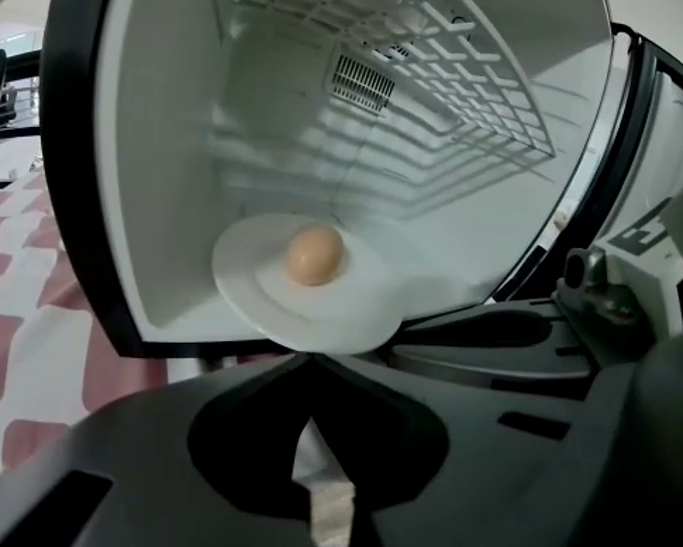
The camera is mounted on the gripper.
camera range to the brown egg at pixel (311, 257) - 14.1 centimetres
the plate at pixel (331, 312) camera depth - 14.7 centimetres
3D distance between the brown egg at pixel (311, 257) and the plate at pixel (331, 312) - 4.0 centimetres
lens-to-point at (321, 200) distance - 30.1 centimetres
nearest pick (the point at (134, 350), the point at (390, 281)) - The point at (134, 350)
